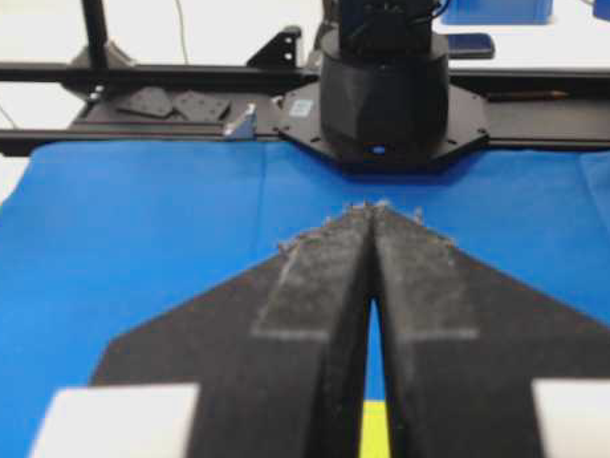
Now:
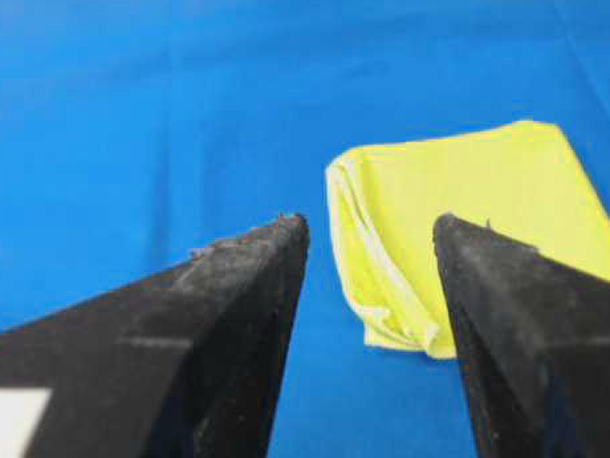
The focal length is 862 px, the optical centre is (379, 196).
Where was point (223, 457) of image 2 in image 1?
on the gripper
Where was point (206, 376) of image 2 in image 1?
on the gripper
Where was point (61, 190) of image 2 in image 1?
hidden
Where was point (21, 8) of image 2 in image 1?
[115, 218]
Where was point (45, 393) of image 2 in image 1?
on the gripper
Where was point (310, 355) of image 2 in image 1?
out of view
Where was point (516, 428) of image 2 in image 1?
on the gripper
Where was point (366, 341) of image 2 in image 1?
out of view
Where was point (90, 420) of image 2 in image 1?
on the gripper
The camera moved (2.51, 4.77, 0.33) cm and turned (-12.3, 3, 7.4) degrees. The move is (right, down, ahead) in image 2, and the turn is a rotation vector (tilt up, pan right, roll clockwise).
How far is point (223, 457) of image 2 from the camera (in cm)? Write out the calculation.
Match in image 1: it moves with the camera, so can't triangulate
Depth by eye ≈ 11.5 cm
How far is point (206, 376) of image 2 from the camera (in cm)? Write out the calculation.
Match in image 1: it moves with the camera, so can't triangulate
Depth by eye ≈ 8.7 cm
